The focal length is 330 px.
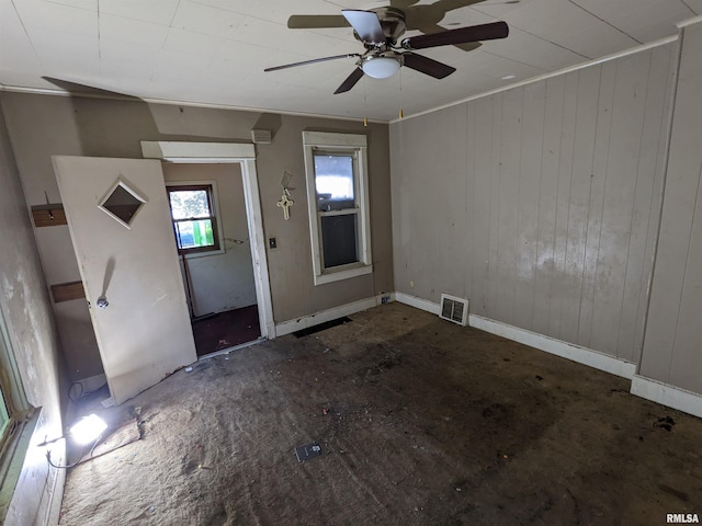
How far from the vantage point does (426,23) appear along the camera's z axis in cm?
185

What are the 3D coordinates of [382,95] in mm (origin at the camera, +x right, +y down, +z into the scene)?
(302, -1616, 3193)

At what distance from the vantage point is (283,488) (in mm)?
1949

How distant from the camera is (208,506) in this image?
186 centimetres

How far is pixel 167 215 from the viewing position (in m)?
3.05

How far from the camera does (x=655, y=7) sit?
1808mm

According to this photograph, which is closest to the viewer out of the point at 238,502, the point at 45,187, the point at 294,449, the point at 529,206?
the point at 238,502

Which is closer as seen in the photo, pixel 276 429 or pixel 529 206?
pixel 276 429

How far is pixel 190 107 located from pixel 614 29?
3.38m

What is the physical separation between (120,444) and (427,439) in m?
2.18

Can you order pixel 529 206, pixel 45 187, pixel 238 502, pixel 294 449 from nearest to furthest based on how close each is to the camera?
pixel 238 502 < pixel 294 449 < pixel 45 187 < pixel 529 206

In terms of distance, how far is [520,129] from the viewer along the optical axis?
317 cm

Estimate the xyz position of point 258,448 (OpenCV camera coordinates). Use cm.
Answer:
(-63, 127, 226)

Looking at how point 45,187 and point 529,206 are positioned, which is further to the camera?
point 529,206

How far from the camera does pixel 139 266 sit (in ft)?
9.56

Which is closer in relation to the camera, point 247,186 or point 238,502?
point 238,502

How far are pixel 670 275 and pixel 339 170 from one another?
3389 millimetres

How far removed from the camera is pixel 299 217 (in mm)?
4000

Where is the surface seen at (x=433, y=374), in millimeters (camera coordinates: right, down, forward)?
(756, 1017, 3020)

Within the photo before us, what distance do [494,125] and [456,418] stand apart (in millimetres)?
2786

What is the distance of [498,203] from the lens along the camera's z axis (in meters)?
3.47

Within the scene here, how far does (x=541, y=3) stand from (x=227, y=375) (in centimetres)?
360

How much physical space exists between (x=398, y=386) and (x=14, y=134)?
3604 mm
